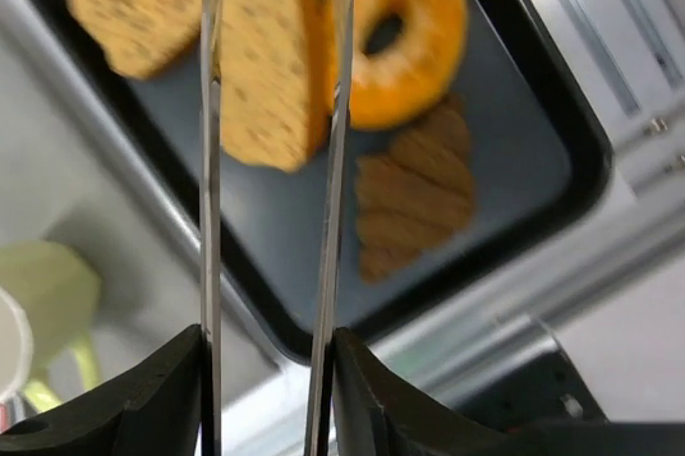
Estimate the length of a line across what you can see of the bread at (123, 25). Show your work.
True size ≈ 7.3 cm
Opposite edges: (82, 25), (200, 25)
Apparent size = 200 - 82 = 118 px
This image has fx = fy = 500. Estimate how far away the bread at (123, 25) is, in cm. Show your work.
Distance = focal length * true size / apparent size = 500 * 7.3 / 118 = 30.9 cm
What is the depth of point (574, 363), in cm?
34.4
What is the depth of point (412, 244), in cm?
29.9
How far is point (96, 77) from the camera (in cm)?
31.7
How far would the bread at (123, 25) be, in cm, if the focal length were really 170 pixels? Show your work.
Distance = focal length * true size / apparent size = 170 * 7.3 / 118 = 10.5 cm
